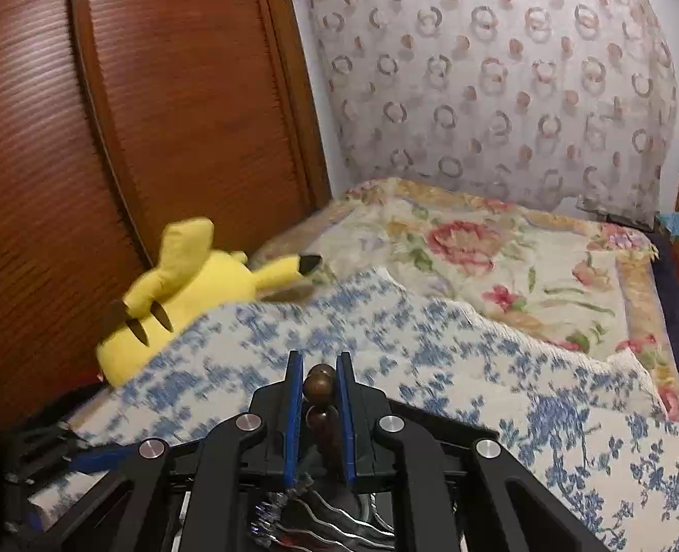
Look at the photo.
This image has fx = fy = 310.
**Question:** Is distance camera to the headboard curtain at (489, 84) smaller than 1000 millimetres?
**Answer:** No

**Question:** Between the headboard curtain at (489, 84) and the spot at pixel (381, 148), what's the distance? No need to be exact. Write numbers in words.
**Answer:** Eight hundred fifty-two millimetres

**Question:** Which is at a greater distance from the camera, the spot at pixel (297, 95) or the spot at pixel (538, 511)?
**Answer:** The spot at pixel (297, 95)

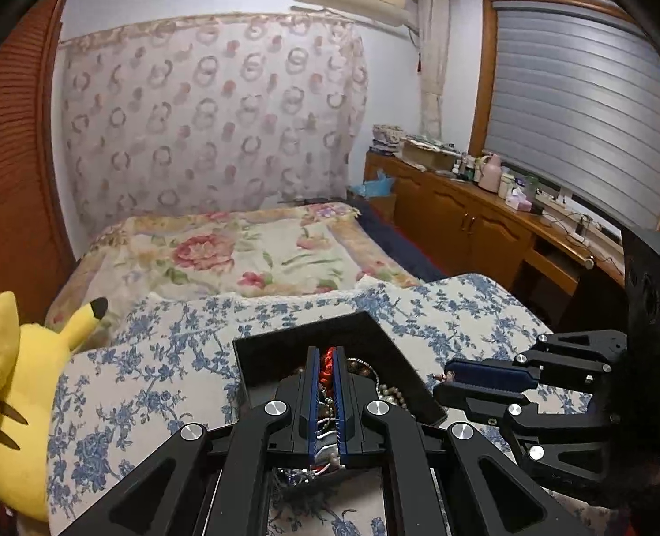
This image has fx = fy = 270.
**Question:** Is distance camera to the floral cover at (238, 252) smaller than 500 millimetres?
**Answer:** No

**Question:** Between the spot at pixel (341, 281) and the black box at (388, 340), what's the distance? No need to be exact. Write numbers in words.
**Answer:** Six hundred fifty-four millimetres

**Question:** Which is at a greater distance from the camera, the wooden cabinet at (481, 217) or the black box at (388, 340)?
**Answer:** The wooden cabinet

